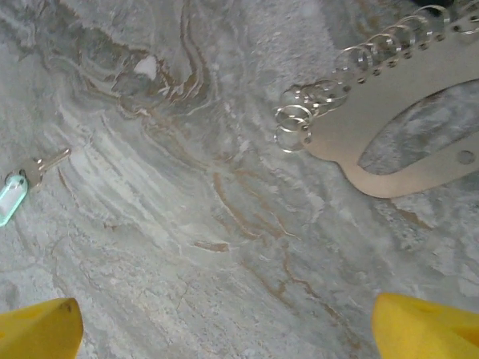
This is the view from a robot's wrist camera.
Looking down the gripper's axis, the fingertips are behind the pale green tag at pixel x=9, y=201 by 6.4 inches.
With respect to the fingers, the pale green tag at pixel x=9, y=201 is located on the left.
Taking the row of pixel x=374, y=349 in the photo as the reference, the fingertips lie above it.
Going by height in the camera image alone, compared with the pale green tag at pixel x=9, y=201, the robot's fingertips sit lower.
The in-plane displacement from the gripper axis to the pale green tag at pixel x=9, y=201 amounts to 7.1 inches left and 1.8 inches down.
